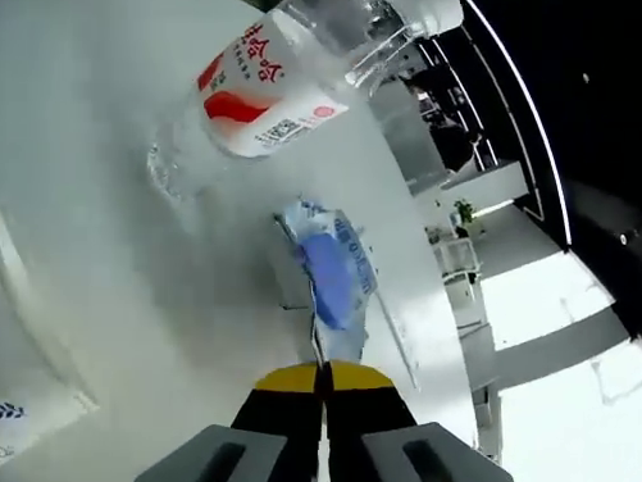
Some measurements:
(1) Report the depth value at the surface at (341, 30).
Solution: 7.9 centimeters
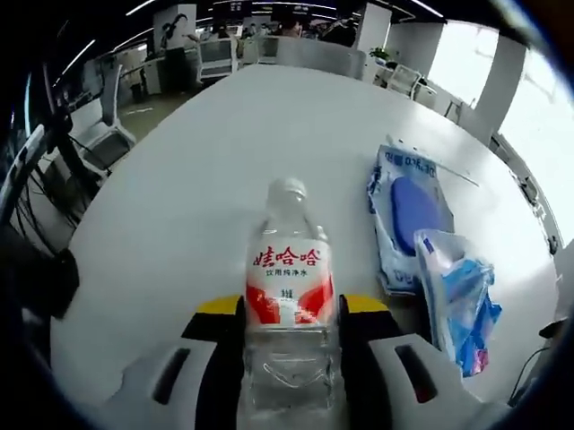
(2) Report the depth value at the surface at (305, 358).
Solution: 7.0 centimeters
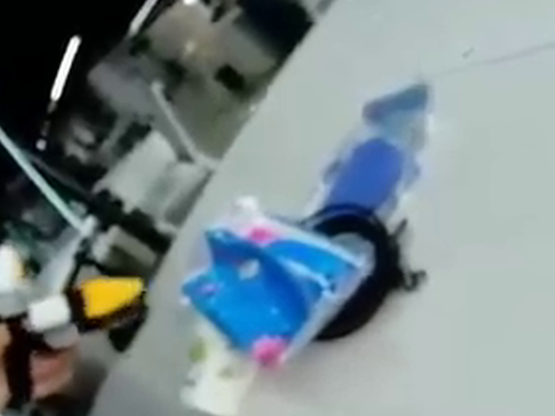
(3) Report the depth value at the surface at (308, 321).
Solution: 26.3 centimeters
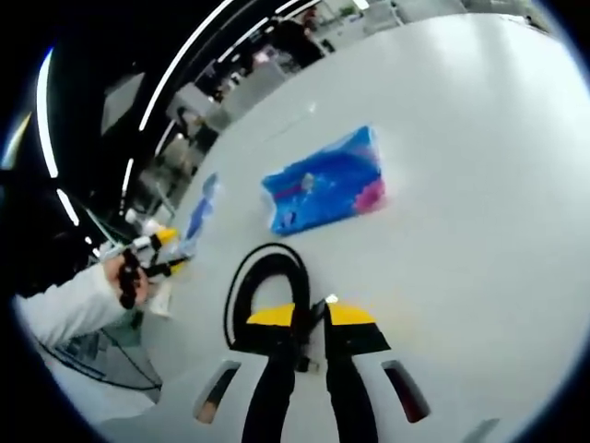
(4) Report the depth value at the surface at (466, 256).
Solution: 9.1 centimeters
